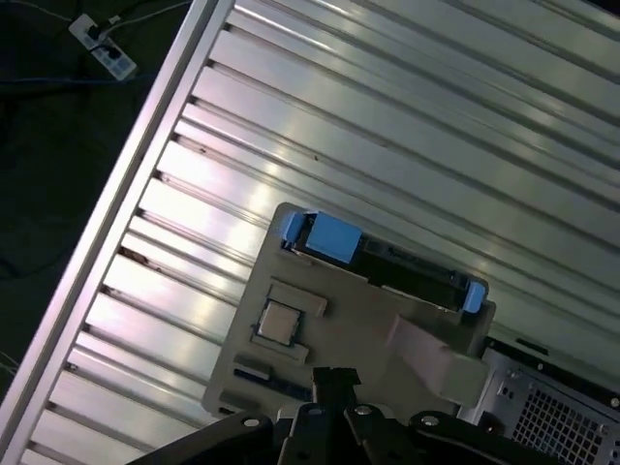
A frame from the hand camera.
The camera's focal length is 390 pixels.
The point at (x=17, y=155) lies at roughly 1178mm from the camera.
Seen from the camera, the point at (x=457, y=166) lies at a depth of 374mm.
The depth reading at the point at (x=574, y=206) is 376mm.
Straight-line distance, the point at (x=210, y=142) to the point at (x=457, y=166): 241mm.
